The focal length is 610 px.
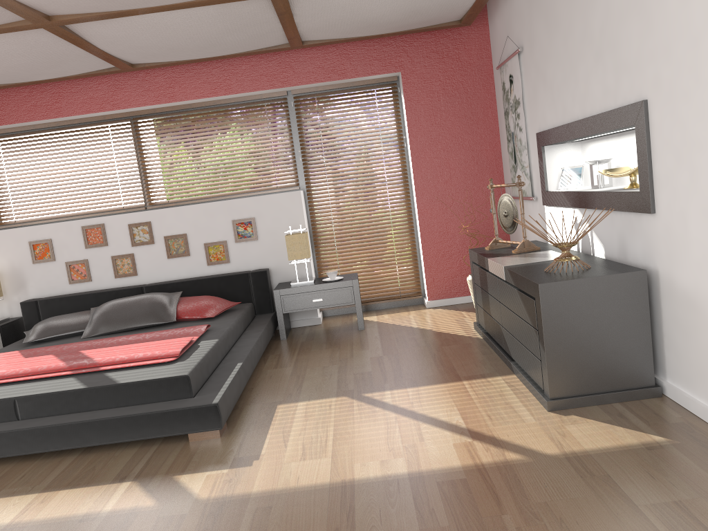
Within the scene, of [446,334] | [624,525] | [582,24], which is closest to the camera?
[624,525]

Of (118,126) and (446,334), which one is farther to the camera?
(118,126)

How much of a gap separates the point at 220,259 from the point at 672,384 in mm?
3747

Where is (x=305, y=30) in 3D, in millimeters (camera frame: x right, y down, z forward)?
(-358, -1755, 4572)

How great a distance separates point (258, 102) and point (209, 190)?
93cm

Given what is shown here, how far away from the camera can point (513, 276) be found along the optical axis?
3281 mm

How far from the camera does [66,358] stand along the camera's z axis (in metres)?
3.75

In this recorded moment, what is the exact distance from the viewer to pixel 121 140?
18.3 feet

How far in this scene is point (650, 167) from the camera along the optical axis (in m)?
2.77

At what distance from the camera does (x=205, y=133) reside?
5.57 meters

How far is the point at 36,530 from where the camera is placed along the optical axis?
2.39 metres

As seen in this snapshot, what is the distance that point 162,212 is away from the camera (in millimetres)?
5369

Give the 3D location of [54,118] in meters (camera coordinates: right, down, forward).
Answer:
(-2.62, -1.29, 5.37)

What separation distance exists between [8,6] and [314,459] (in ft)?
9.45

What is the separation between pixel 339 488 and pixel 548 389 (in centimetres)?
113

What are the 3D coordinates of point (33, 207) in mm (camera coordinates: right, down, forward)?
(-2952, -538, 5647)

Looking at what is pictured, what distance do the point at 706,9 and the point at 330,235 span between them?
12.5 feet

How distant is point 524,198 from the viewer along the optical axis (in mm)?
4775

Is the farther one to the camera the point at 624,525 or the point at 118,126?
the point at 118,126

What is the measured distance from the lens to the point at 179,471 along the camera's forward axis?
2754 mm

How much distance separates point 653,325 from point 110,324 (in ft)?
12.1

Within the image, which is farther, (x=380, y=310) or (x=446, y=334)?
(x=380, y=310)

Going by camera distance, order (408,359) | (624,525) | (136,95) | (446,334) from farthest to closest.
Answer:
(136,95) → (446,334) → (408,359) → (624,525)
